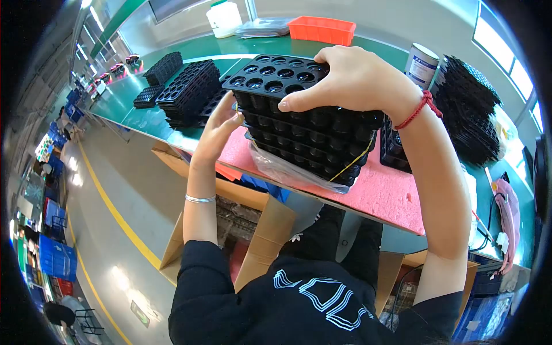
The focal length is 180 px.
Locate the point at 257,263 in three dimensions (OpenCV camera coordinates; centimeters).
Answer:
(-8.3, 37.0, 70.0)

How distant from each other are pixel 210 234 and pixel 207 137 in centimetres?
18.2

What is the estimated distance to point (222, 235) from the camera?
974mm

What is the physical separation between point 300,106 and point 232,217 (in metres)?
0.915

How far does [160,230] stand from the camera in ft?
4.822

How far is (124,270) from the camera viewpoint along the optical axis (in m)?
0.970

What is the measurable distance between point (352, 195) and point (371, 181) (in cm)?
4.9

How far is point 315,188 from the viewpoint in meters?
0.308

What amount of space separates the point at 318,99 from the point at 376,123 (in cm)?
6.5

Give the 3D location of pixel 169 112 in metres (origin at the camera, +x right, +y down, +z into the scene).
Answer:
(-0.300, -0.183, 0.407)

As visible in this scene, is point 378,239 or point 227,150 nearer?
point 227,150

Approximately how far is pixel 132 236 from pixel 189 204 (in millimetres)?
1293

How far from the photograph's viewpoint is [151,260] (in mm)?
1025

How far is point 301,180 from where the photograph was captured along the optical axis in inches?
12.19

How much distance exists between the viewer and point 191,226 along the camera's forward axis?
30.7 centimetres

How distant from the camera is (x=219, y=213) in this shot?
102.4 cm

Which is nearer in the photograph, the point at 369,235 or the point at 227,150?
the point at 227,150

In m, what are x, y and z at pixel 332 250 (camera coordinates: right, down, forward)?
(0.209, 0.274, 0.607)

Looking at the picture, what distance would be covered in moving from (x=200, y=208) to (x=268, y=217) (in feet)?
1.580

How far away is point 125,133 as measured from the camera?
1.570 meters
